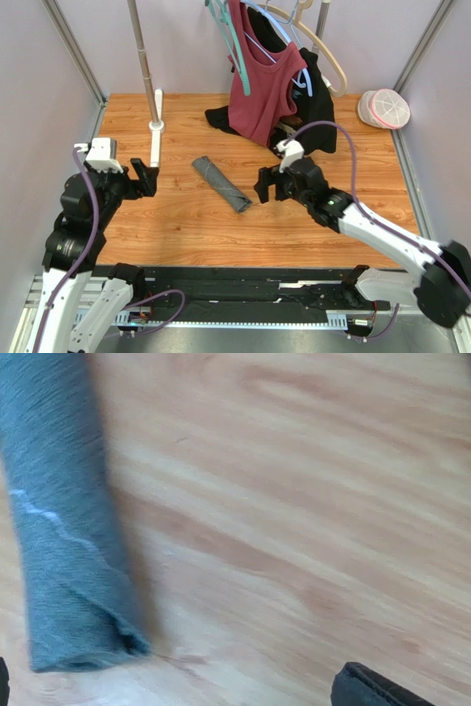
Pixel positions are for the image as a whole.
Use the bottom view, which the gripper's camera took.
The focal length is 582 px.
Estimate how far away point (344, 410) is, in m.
0.309
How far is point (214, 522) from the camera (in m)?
0.313
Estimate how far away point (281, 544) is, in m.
0.303
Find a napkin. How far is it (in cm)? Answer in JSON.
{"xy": [53, 491], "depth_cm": 30.7}
